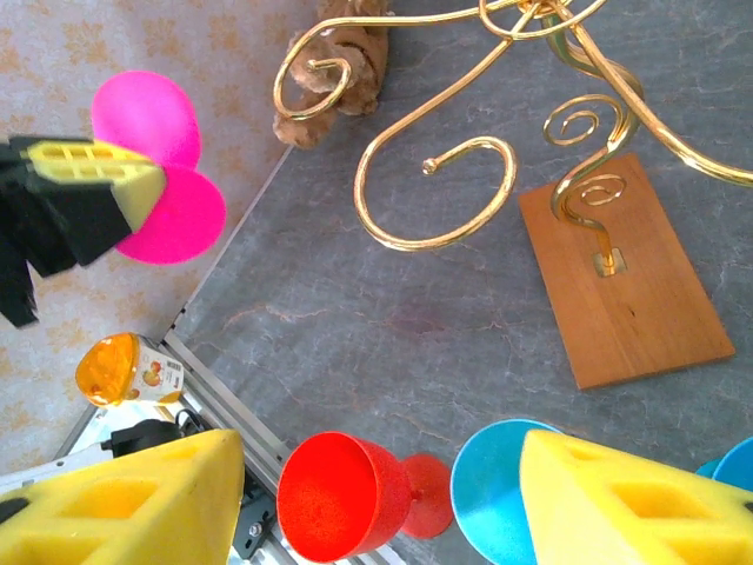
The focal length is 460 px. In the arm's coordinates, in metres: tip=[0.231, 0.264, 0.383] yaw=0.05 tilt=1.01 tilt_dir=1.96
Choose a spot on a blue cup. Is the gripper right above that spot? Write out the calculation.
Blue cup: pixel (485, 483)
Spot straight below the gripper: (590, 494)
Gap right in the image ≈ -0.051 m
Gap up in the image ≈ 0.005 m
Image right, in the arm's axes = (cos(yaw), sin(yaw)) = (cos(0.05), sin(0.05)) = (0.999, 0.050)
Image up, in the arm's axes = (-sin(yaw), cos(yaw)) = (-0.050, 0.999)
Move = gap right · image right + gap up · image up = -0.051 · (0.999, 0.050) + 0.005 · (-0.050, 0.999) = (-0.051, 0.002) m
Goal = tip + move = (0.231, 0.264) + (-0.051, 0.002) = (0.180, 0.266) m
Distance to move = √((-0.051)² + 0.002²) = 0.051 m
Lined up (within 0.02 m)? 0.051 ≥ 0.02, so no
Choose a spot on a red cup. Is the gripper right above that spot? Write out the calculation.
Red cup: pixel (346, 493)
Spot straight below the gripper: (590, 494)
Gap right in the image ≈ -0.167 m
Gap up in the image ≈ 0.000 m
Image right, in the arm's axes = (cos(yaw), sin(yaw)) = (cos(0.05), sin(0.05)) = (0.999, 0.050)
Image up, in the arm's axes = (-sin(yaw), cos(yaw)) = (-0.050, 0.999)
Move = gap right · image right + gap up · image up = -0.167 · (0.999, 0.050) + 0.000 · (-0.050, 0.999) = (-0.167, -0.008) m
Goal = tip + move = (0.231, 0.264) + (-0.167, -0.008) = (0.064, 0.256) m
Distance to move = √((-0.167)² + (-0.008)²) = 0.167 m
Lined up (within 0.02 m)? 0.167 ≥ 0.02, so no
